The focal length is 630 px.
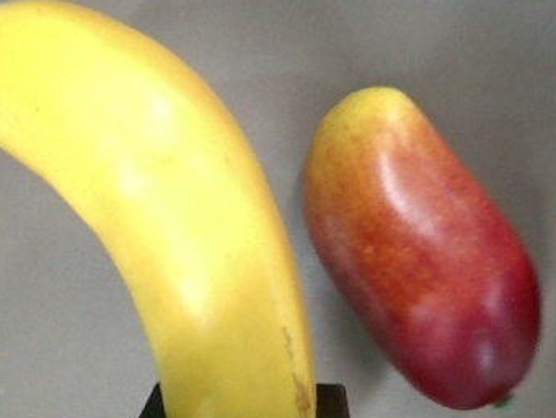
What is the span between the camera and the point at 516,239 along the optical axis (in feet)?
0.702

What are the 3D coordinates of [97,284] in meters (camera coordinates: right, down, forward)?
(-0.083, 0.035, 0.292)

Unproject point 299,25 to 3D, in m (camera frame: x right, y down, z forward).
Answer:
(0.009, -0.075, 0.257)

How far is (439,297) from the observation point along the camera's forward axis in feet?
0.672

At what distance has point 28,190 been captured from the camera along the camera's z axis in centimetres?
29.2

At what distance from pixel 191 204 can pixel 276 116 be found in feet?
0.490

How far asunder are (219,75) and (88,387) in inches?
6.26

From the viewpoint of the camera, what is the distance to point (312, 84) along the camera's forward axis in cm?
25.9

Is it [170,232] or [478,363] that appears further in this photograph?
[478,363]

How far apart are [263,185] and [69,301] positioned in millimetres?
195

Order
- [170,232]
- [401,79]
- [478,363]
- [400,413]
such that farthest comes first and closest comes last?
[400,413] > [401,79] > [478,363] > [170,232]

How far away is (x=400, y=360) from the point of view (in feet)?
0.724

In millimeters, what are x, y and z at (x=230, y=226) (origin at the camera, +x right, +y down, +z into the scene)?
(-9, 3, 122)

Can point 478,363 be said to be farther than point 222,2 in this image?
No

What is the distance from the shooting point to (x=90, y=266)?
0.956 ft

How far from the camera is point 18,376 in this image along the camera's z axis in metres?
0.308

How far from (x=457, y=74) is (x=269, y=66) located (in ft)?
0.248

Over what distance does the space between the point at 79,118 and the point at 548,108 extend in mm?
191

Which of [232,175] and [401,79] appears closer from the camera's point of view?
[232,175]

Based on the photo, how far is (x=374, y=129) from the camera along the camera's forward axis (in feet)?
0.702

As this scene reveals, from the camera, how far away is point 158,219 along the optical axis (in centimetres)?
12.0

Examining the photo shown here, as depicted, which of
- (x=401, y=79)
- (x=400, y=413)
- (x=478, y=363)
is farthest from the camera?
(x=400, y=413)

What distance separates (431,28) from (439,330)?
0.118 m
